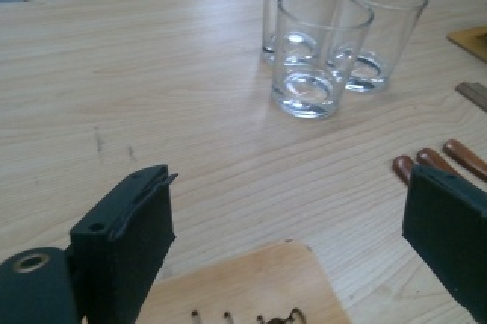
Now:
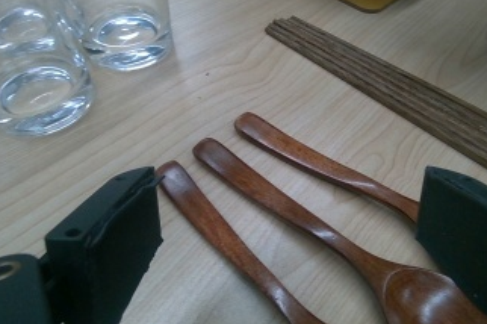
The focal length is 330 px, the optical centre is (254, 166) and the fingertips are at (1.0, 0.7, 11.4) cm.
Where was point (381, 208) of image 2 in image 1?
out of view
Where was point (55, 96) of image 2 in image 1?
[313, 94]
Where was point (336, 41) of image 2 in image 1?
out of view
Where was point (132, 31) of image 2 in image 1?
[358, 66]
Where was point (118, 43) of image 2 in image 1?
[351, 72]
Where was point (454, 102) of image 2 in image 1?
out of view
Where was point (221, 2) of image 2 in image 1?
[418, 60]
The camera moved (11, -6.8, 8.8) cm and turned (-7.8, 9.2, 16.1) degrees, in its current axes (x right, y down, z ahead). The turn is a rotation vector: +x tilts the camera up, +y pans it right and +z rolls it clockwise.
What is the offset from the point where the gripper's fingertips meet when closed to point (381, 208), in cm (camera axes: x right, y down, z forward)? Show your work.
Same point in image 1: out of view, so can't triangulate
Depth ≈ 17.6 cm
Right of the camera = (x - centre x) * depth / focal length = (381 - 254) * 17.6 / 330 = 6.8 cm
Down from the camera = (y - centre y) * depth / focal length = (208 - 166) * 17.6 / 330 = 2.2 cm
Offset = (right, down, depth) - fingertips = (6.8, 2.2, 17.6) - (1.0, 0.7, 11.4) = (5.8, 1.5, 6.2) cm
Between the fingers? no
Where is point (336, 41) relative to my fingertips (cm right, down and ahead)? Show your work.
Same point in image 1: out of view, so can't triangulate
Depth ≈ 25.6 cm
Right of the camera = (x - centre x) * depth / focal length = (336 - 254) * 25.6 / 330 = 6.4 cm
Down from the camera = (y - centre y) * depth / focal length = (41 - 166) * 25.6 / 330 = -9.7 cm
Offset = (right, down, depth) - fingertips = (6.4, -9.7, 25.6) - (1.0, 0.7, 11.4) = (5.4, -10.4, 14.2) cm
Between the fingers? no
